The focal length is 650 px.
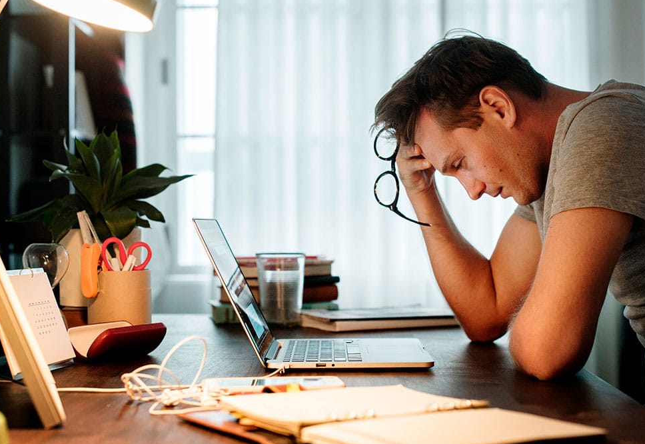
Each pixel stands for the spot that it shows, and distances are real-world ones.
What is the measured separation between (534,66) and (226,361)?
2424 mm

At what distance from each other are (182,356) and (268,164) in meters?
1.91

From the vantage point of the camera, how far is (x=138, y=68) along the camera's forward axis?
119 inches

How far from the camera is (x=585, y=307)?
0.94 m

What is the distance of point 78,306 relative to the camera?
1.28 meters

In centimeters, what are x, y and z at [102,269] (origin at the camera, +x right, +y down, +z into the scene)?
(-42, 9, 125)

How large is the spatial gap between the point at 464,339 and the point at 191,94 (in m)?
2.13

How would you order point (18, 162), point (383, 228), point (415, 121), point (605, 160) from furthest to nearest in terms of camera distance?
1. point (383, 228)
2. point (18, 162)
3. point (415, 121)
4. point (605, 160)

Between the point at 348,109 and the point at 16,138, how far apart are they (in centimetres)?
138

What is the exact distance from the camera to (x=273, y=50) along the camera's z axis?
2.97 m

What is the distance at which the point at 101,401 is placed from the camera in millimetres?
796

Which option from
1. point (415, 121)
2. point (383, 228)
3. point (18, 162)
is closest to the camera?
point (415, 121)

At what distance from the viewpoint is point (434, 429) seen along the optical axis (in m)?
0.55

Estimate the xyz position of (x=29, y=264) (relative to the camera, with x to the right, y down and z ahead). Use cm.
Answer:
(-49, 7, 110)

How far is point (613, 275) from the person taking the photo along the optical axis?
1255 millimetres

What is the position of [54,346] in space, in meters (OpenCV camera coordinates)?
(-0.41, 0.19, 1.01)

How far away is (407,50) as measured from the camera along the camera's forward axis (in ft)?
9.82

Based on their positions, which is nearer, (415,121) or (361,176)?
(415,121)

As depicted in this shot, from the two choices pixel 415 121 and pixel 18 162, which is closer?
pixel 415 121

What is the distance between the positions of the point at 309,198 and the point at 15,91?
1260 mm

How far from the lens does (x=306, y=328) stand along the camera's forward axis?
152cm

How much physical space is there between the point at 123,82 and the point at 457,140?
6.13ft

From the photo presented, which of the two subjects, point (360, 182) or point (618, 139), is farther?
point (360, 182)
